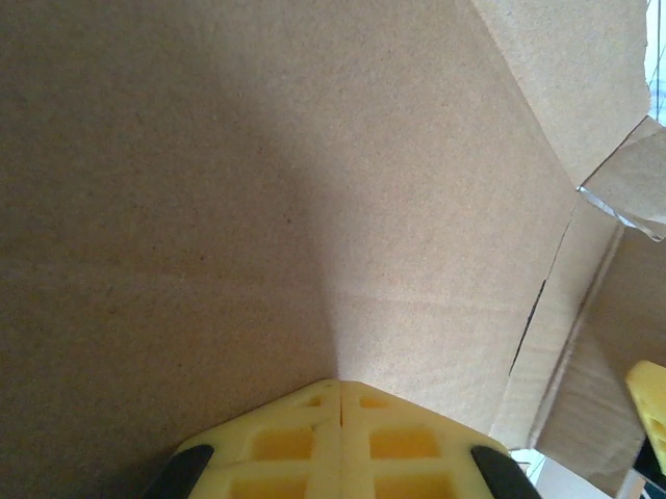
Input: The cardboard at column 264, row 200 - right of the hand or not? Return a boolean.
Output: False
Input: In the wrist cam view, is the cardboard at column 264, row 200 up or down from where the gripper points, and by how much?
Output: Up: 5.0 cm.
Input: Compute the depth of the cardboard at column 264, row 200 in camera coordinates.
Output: Approx. 6.7 cm.
